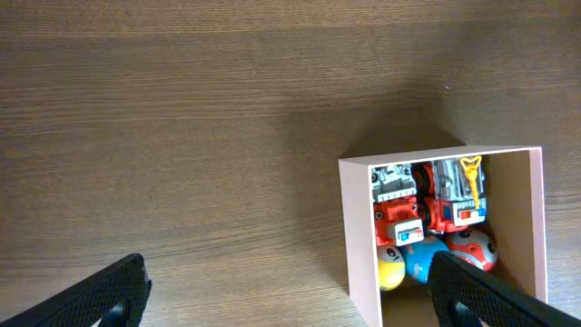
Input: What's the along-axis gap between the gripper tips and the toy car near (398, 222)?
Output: 18.1 cm
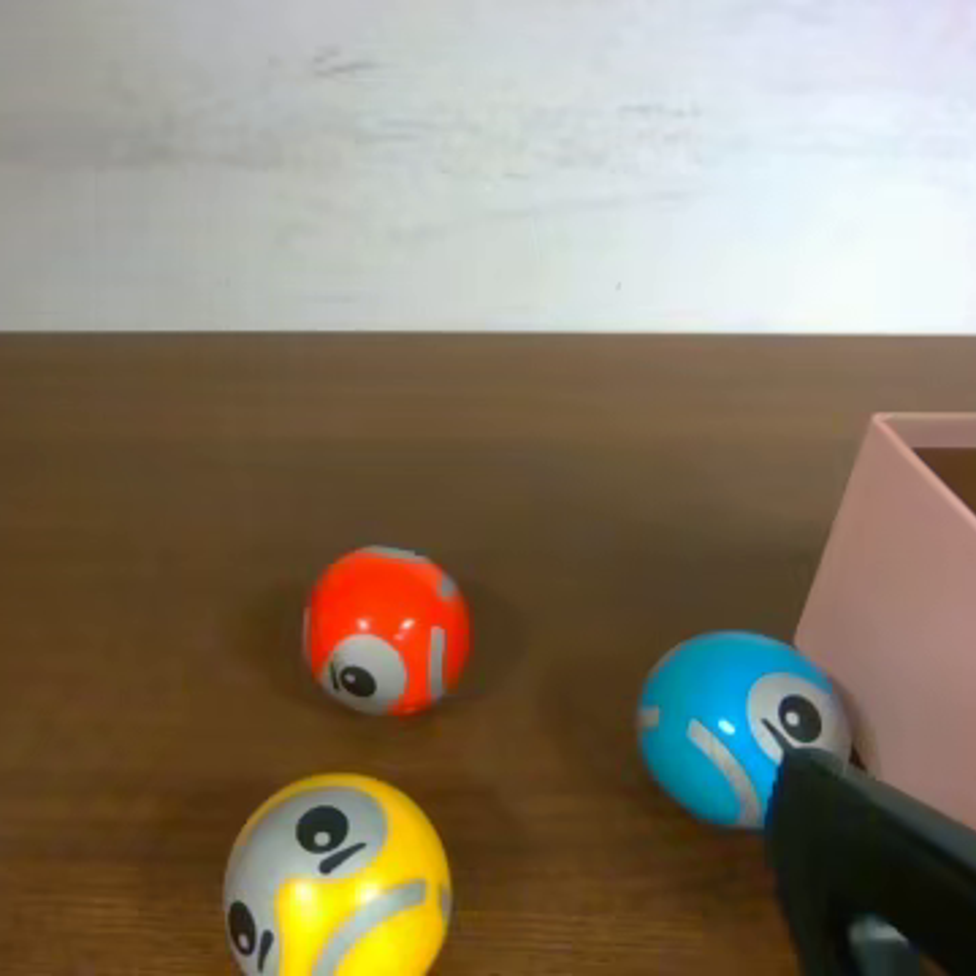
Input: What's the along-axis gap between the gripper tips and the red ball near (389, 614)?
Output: 17.2 cm
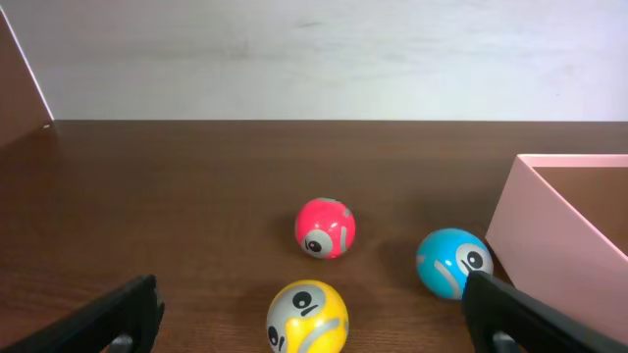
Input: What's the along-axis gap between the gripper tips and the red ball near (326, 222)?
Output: 17.2 cm
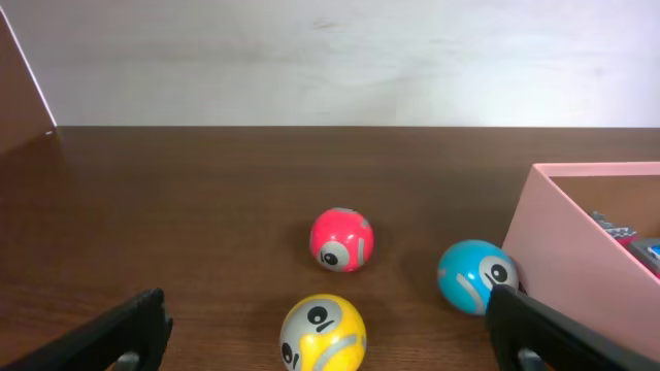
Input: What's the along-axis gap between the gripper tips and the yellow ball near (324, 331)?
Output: 7.3 cm
